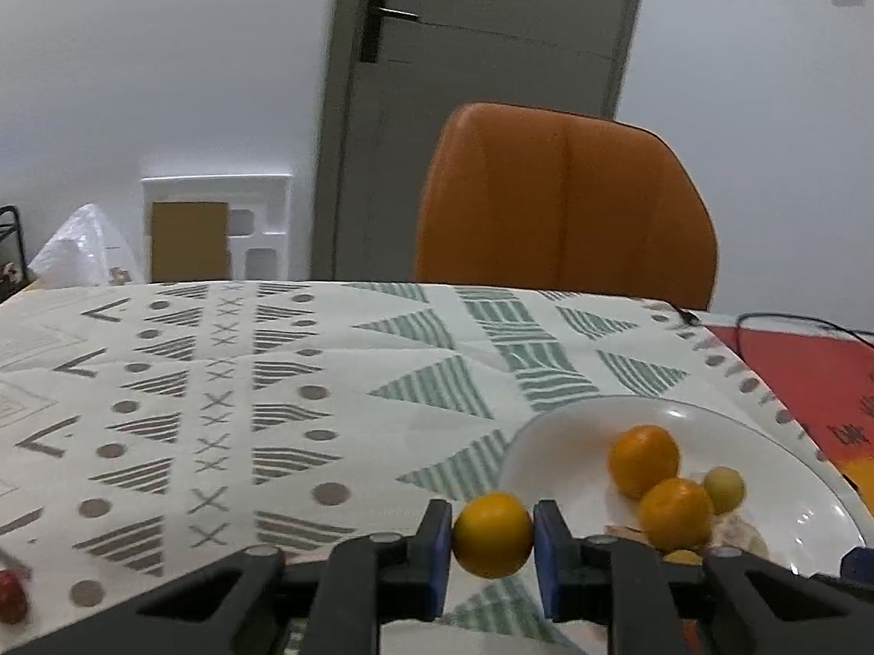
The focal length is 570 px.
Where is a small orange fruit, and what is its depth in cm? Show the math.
Pixel: (643, 456)
Opposite edges: (611, 479), (672, 438)
Span in pixels = sqrt((672 - 611)^2 + (479 - 438)^2) = 73 px
Physical span ≈ 4.0 cm
Distance from the camera = focal length * physical span / span in pixels = 570 * 4.0 / 73 = 31.2 cm
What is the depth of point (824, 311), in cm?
94.2
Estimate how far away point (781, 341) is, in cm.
57.7
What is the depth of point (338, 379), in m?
0.36
